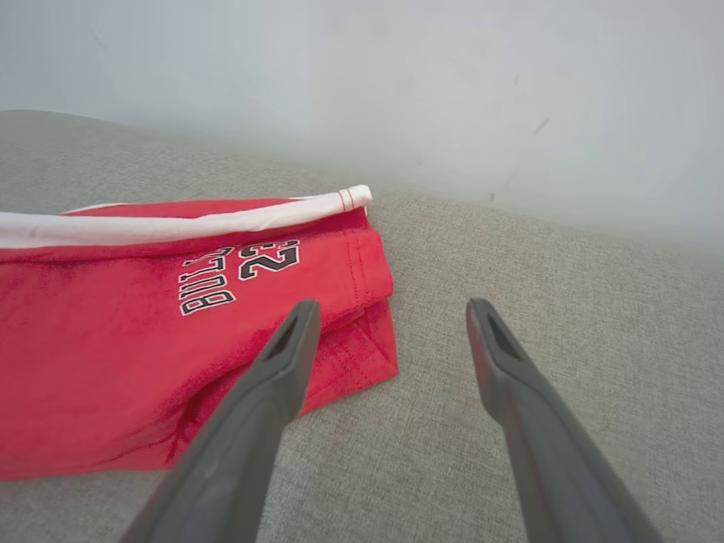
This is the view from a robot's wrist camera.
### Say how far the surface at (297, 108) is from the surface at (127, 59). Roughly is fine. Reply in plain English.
Best guess: 26 cm.

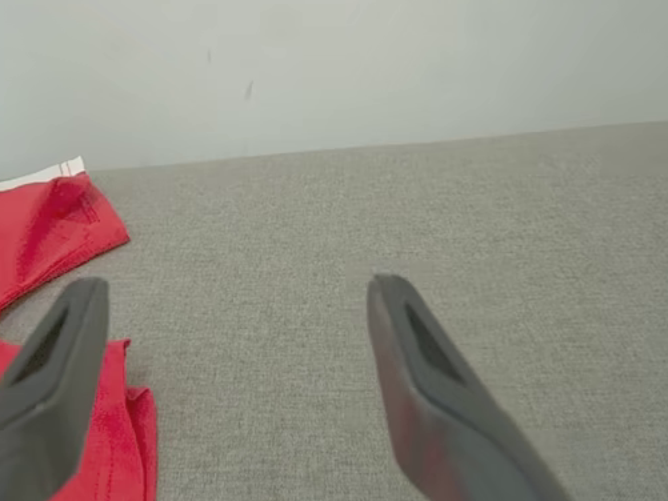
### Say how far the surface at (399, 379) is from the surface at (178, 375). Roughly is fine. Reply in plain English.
Best guess: 20 cm.

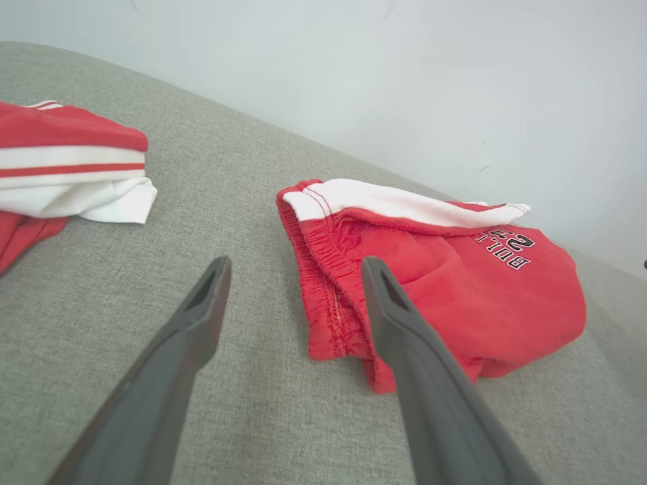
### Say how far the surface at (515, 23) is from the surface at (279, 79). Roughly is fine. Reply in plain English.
Best guess: 30 cm.

